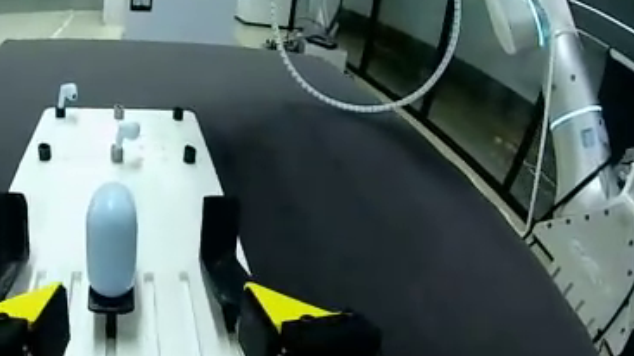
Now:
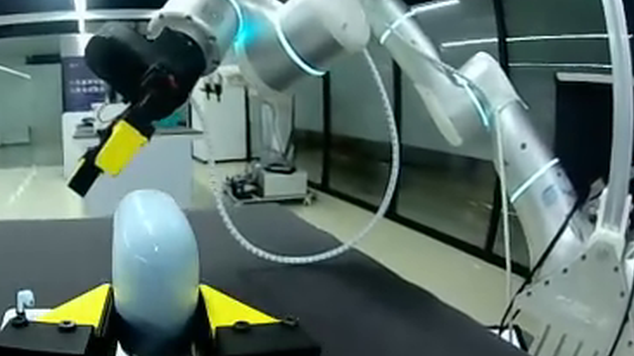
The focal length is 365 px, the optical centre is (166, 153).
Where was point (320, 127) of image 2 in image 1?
[368, 12]
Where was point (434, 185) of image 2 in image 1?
[467, 108]
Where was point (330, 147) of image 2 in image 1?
[374, 37]
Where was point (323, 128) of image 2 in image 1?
[371, 14]
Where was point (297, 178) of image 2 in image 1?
[337, 56]
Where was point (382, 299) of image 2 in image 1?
[423, 165]
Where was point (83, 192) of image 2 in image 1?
out of view
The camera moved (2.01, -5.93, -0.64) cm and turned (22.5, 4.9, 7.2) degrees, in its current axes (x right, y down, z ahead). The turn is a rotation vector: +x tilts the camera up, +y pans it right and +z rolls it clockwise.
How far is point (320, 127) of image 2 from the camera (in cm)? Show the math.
Same point in image 1: (368, 12)
Lens distortion: too large to triangulate
Depth ≈ 350.2 cm
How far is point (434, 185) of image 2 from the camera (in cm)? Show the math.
Same point in image 1: (467, 108)
Lens distortion: too large to triangulate
Depth ≈ 207.7 cm
